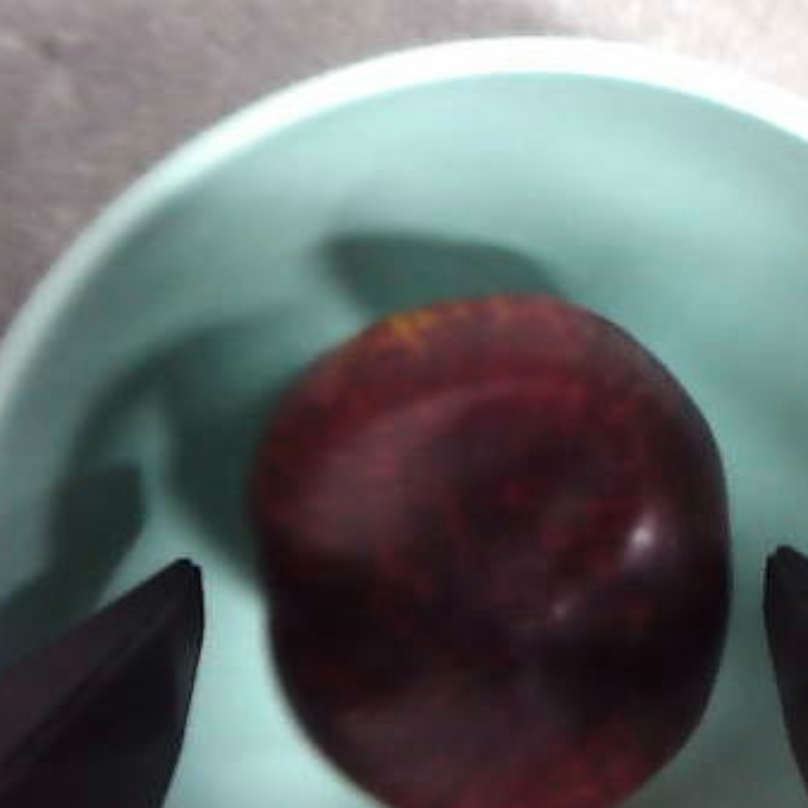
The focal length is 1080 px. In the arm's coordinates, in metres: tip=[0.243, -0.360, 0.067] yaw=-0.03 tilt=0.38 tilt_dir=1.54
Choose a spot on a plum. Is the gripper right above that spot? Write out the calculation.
Plum: at (493, 565)
Where the gripper would land: (497, 584)
Gap right in the image ≈ 0.000 m
Gap up in the image ≈ 0.006 m
Image right, in the arm's axes = (cos(yaw), sin(yaw)) = (cos(-0.03), sin(-0.03)) = (1.000, -0.030)
Image up, in the arm's axes = (-sin(yaw), cos(yaw)) = (0.030, 1.000)
Move = gap right × image right + gap up × image up = 0.000 × (1.000, -0.030) + 0.006 × (0.030, 1.000) = (0.000, 0.006) m
New position = tip + move = (0.243, -0.360) + (0.000, 0.006) = (0.243, -0.354) m
Length of the move = √(0.000² + 0.006²) = 0.006 m
Lined up (within 0.02 m)? 0.006 < 0.02, so yes
